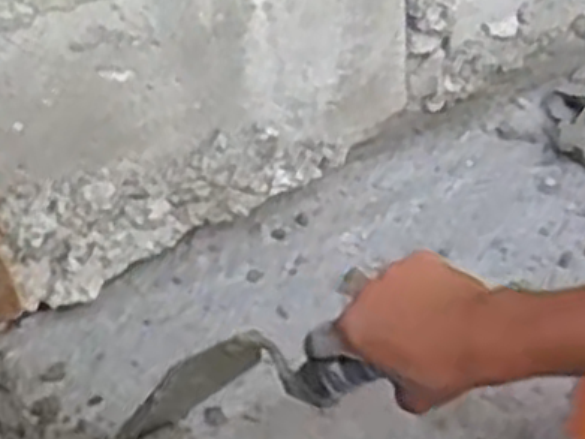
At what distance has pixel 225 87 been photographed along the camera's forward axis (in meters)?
0.810

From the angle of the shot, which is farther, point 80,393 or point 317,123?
point 317,123

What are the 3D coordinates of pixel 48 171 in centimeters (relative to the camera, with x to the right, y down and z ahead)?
(-18.2, -3.6, 77.8)

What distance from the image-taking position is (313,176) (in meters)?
0.872

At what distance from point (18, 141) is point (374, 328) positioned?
12.61 inches

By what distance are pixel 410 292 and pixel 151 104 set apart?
30.0 centimetres

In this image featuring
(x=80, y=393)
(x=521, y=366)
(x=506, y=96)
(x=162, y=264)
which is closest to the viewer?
(x=521, y=366)

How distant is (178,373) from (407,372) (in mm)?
167

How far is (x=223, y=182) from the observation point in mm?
840

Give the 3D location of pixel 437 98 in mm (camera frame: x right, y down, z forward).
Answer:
(129, -108, 912)

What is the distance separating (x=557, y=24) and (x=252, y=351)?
468mm

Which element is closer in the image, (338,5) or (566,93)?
(338,5)

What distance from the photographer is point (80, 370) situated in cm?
78.4

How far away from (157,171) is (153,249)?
0.062 metres

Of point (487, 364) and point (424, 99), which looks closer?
point (487, 364)

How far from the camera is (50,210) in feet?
2.573

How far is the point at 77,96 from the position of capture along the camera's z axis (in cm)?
75.6

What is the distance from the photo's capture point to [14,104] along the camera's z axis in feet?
2.409

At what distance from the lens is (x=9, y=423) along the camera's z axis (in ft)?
2.430

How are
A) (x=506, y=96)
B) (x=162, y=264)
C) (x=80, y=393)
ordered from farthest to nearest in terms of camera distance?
(x=506, y=96) > (x=162, y=264) > (x=80, y=393)

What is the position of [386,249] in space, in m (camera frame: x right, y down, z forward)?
(0.078, 0.025, 0.849)

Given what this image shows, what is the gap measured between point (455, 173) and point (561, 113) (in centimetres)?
12.1

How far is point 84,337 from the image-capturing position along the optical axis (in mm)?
803
